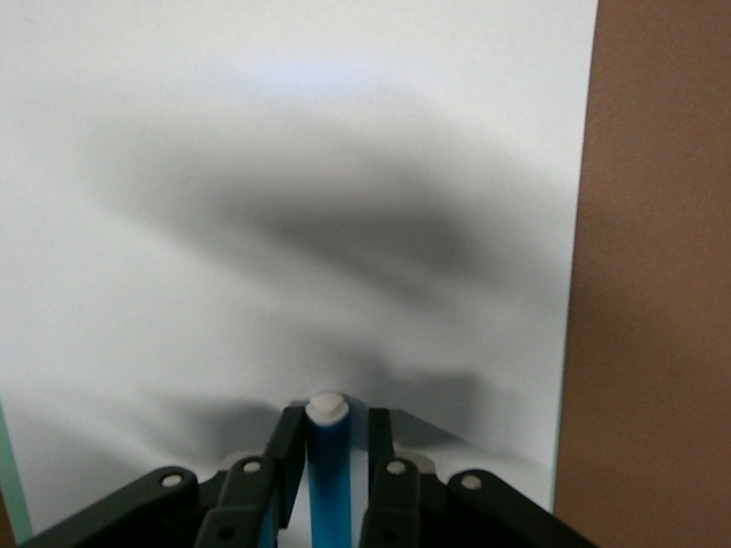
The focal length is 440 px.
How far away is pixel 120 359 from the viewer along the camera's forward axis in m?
0.163

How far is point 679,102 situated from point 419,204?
0.084 metres

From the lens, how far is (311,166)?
14.2cm

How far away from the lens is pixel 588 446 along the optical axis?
16.5 centimetres

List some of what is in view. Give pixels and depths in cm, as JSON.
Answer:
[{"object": "slim blue marker", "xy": [328, 474], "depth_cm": 15.5}]

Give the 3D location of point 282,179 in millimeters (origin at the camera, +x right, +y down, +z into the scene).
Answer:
(-28, -31, 144)

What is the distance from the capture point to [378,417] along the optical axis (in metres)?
0.149

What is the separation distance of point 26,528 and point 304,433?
13.5cm

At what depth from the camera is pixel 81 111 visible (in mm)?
141

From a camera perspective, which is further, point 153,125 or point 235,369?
point 235,369

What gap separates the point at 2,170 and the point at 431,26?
0.148 meters

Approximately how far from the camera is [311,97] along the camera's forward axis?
137 millimetres

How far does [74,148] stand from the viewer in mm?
144

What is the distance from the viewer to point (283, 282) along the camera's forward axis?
0.152 meters

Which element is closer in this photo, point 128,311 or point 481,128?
point 481,128

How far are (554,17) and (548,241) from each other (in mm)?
67

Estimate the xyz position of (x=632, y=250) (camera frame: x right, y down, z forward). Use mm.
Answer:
(88, -8, 145)
